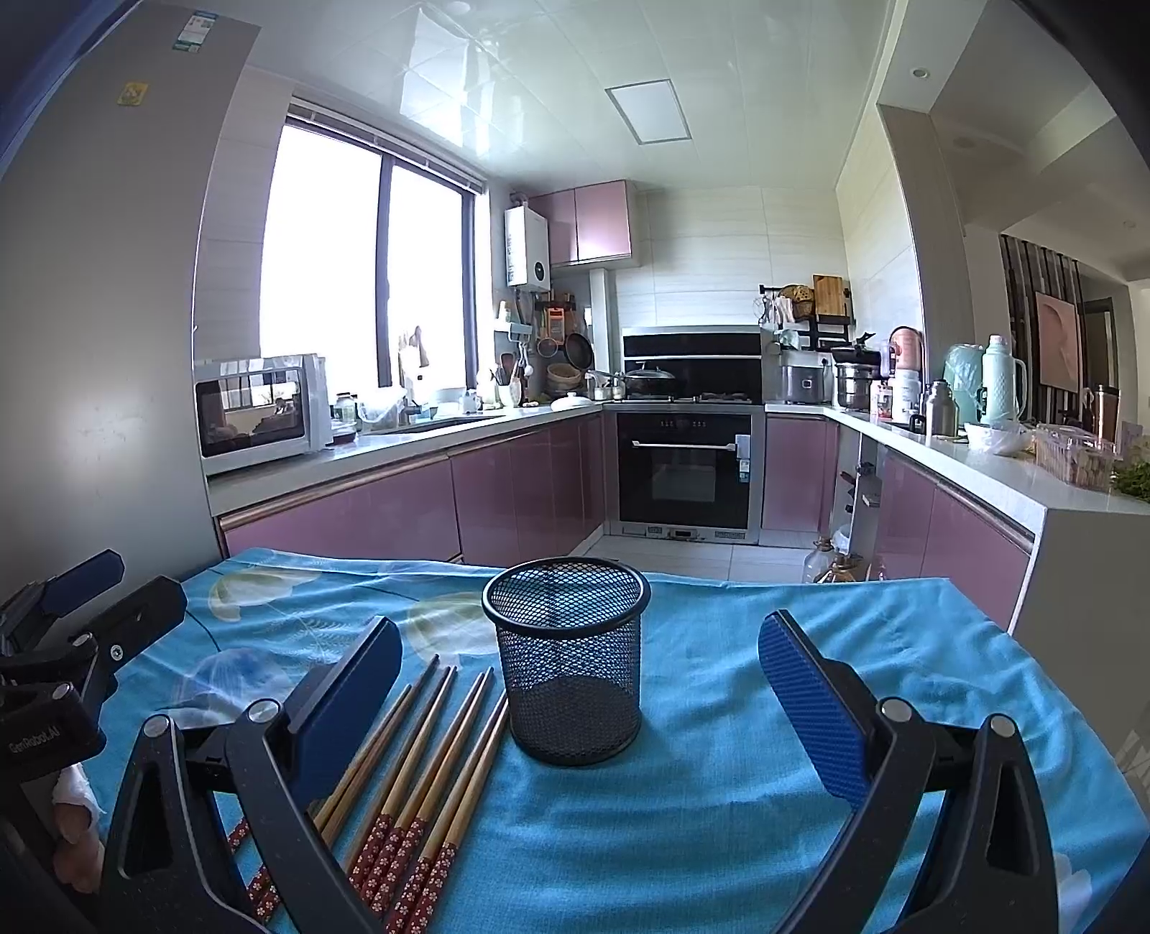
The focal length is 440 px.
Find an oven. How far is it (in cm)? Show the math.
Pixel: (684, 478)
Edges: (615, 469), (763, 473)
Size in the image = √((763 − 615)² + (473 − 469)²) = 148 px
Physical size ≈ 83.8 cm
Depth = focal length × physical size / size in the image = 440 × 83.8 / 148 = 249.1 cm
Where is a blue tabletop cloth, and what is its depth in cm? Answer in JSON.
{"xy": [704, 828], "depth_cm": 16.3}
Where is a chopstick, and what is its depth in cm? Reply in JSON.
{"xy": [425, 805], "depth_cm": 18.1}
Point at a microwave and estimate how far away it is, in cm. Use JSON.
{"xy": [261, 410], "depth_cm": 81.5}
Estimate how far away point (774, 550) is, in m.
2.26
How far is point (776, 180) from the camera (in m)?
2.08
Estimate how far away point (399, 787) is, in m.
0.19
